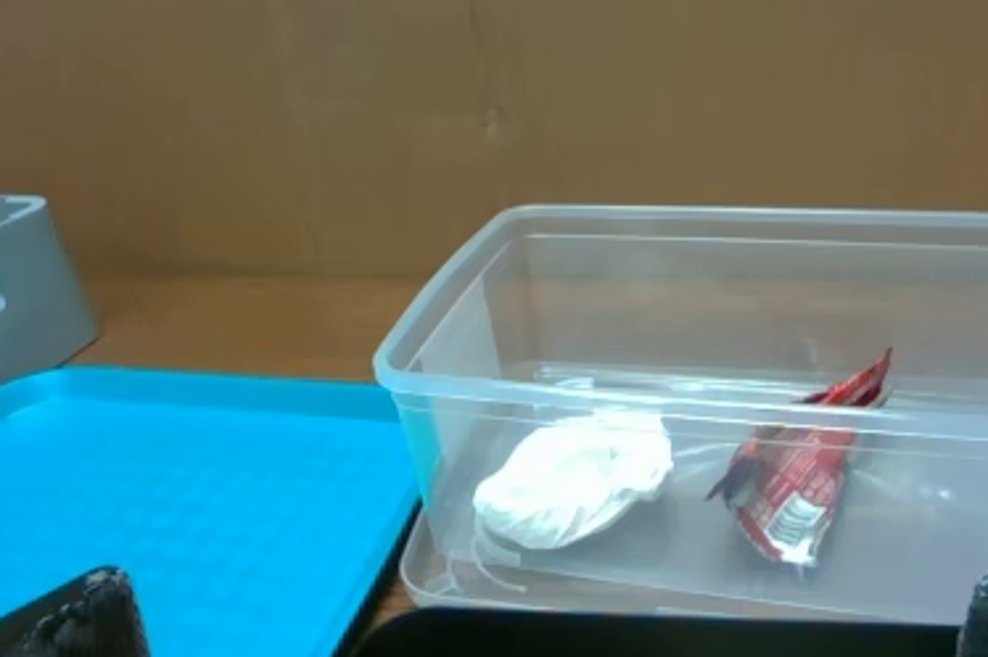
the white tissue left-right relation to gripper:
right
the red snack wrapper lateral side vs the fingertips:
right
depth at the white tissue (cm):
36.1
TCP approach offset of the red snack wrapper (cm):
17.7
